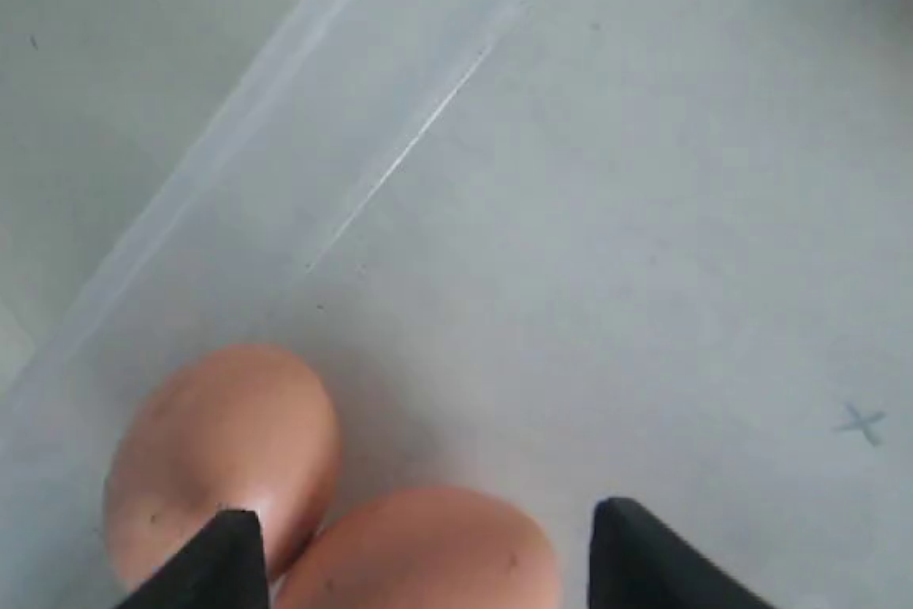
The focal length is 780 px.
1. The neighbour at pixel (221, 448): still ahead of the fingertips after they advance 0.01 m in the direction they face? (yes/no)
Yes
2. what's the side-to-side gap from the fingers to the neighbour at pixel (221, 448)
Left 3.6 cm
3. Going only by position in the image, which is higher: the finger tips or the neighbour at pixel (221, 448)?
The neighbour at pixel (221, 448)
